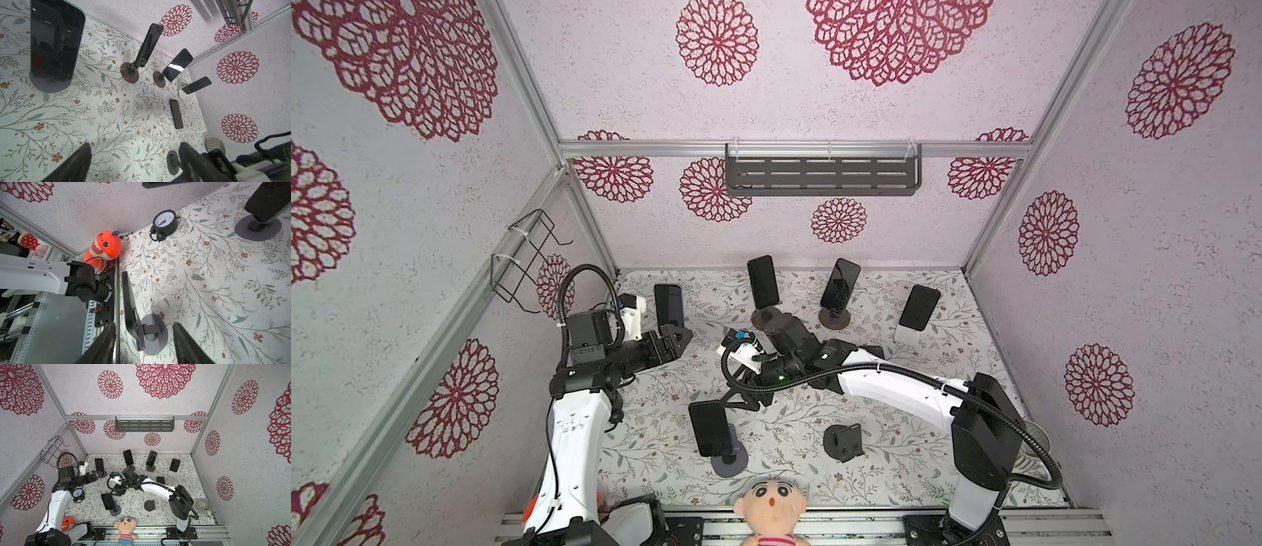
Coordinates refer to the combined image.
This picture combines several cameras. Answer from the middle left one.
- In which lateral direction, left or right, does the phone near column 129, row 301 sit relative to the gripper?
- I'm going with left.
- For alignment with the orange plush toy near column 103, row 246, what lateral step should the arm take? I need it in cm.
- Looks like 14.6 cm to the left.
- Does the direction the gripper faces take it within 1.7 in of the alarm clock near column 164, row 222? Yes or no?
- no
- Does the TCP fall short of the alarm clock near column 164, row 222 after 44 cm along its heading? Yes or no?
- no
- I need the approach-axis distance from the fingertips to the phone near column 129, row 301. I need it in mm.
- Roughly 25 mm.
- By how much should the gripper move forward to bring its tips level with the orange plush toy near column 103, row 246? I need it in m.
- Close to 0.312 m.
